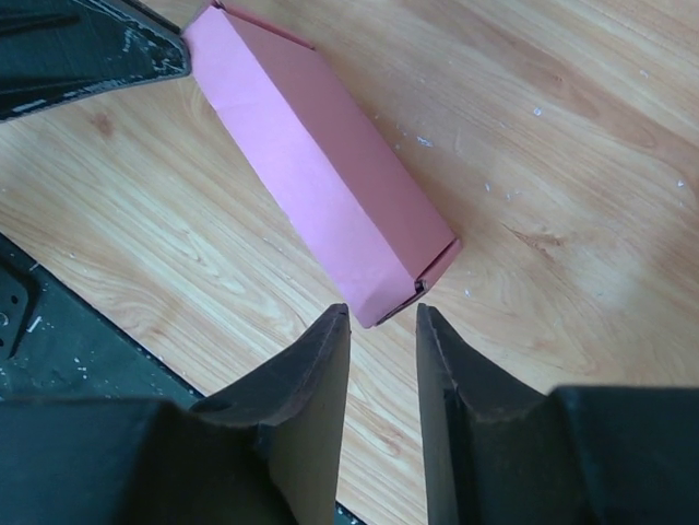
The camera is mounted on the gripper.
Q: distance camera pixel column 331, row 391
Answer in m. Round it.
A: 0.10
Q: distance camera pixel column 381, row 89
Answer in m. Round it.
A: 0.23
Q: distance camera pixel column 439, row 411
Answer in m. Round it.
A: 0.08
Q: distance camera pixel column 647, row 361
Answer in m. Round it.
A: 0.21
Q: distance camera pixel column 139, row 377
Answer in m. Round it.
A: 0.33
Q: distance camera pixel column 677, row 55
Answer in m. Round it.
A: 0.18
